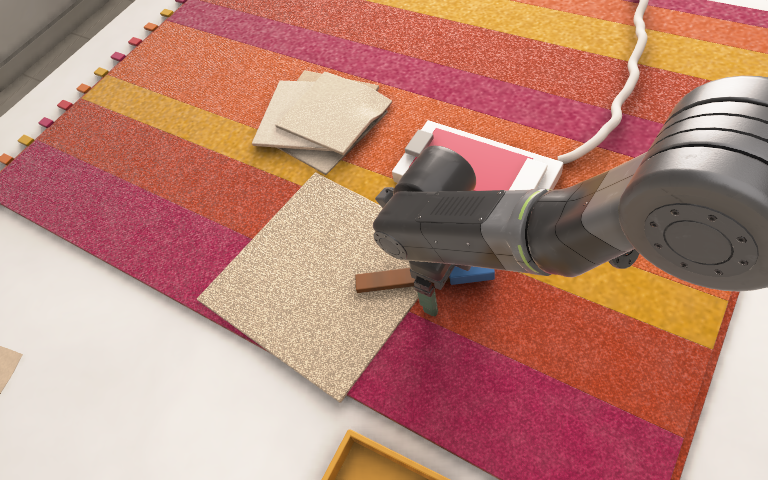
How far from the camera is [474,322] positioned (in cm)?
84.7

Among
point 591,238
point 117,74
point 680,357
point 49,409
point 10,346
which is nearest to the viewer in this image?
point 591,238

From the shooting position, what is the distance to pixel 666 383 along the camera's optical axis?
2.494 feet

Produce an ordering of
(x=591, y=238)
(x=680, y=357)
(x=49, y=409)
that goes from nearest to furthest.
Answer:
(x=591, y=238), (x=680, y=357), (x=49, y=409)

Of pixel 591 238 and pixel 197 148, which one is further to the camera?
pixel 197 148

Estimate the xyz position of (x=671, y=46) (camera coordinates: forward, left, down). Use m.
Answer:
(1.093, -0.535, -0.360)

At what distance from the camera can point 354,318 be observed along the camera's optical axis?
0.874m

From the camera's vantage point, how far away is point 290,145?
1071mm

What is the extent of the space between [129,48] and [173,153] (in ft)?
1.340

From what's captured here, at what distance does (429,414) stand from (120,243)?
0.619 m

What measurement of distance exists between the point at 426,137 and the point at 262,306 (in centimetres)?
39.0

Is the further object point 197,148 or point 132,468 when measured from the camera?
point 197,148

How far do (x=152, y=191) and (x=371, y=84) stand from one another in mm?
459

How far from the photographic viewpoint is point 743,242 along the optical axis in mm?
323

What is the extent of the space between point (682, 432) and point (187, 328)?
71.4cm

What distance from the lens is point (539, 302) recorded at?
849 millimetres

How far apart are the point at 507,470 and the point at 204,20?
3.828ft

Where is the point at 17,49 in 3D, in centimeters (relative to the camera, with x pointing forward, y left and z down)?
(263.2, 164.0, -85.3)

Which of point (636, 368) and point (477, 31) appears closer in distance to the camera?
point (636, 368)

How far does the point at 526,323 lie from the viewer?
2.737 feet

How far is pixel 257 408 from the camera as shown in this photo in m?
0.836

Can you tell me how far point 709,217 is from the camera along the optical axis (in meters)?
0.324

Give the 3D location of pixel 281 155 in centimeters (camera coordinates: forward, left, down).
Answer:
(108.9, 19.0, -15.6)
